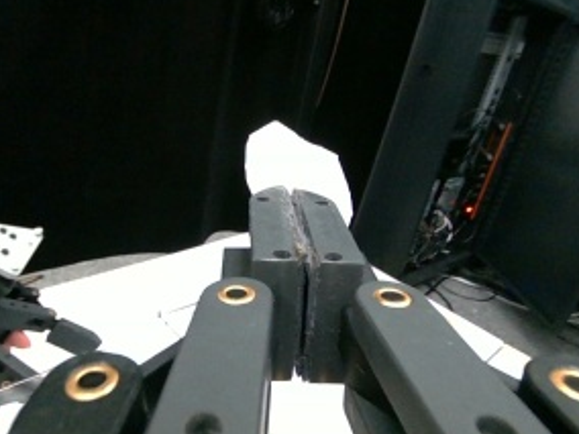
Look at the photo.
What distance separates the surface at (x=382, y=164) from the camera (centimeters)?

164.1 cm

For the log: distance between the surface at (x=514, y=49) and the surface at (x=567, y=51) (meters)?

0.203 m

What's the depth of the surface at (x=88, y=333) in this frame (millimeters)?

344 mm

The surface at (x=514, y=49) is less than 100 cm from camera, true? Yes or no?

No

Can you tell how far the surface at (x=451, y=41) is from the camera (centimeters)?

145.6 cm

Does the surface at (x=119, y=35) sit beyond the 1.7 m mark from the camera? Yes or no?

No

